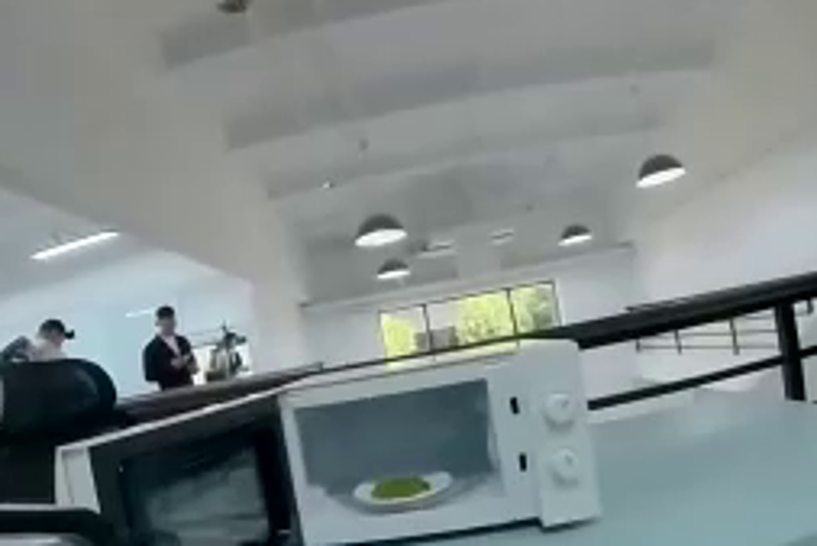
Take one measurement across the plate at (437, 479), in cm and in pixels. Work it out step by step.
Physical size ~ 14.6 cm
Edge pixels: (357, 500), (450, 485)
Apparent size = sqrt((450 - 357)**2 + (500 - 485)**2) = 94 px
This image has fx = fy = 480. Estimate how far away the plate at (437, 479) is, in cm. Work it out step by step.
Depth = focal length * physical size / apparent size = 480 * 14.6 / 94 = 74.6 cm
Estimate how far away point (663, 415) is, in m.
1.119
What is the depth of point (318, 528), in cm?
68.9
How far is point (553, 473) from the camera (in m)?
0.605
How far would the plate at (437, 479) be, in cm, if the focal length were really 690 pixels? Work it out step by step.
Depth = focal length * physical size / apparent size = 690 * 14.6 / 94 = 107.2 cm
